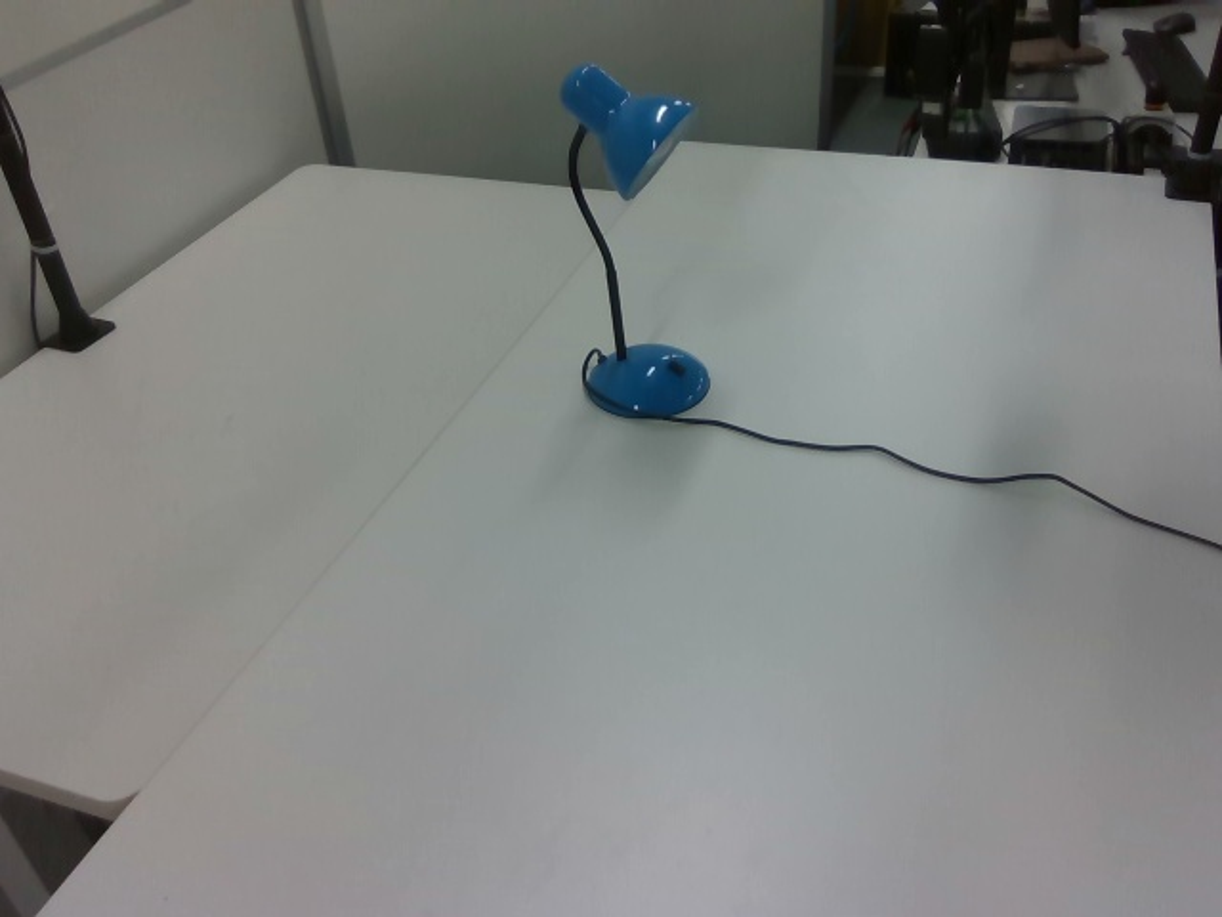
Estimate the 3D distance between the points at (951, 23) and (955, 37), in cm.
1.2
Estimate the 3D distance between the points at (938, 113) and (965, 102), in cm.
10.2
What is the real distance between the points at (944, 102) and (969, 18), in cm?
7.4
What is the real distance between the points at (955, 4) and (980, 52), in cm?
9.0
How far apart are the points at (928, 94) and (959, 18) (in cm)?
6.8
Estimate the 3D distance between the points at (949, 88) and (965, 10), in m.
0.066
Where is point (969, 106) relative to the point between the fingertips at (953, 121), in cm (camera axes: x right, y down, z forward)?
2.3, -2.3, 2.8
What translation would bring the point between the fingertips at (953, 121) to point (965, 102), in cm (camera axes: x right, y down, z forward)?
1.9, -2.7, 2.8
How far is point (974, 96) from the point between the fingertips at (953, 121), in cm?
4.5
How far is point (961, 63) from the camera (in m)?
1.020
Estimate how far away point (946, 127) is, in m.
1.047
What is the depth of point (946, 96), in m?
1.026
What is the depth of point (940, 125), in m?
1.044
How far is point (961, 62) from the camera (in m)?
1.021
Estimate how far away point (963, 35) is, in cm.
102.3
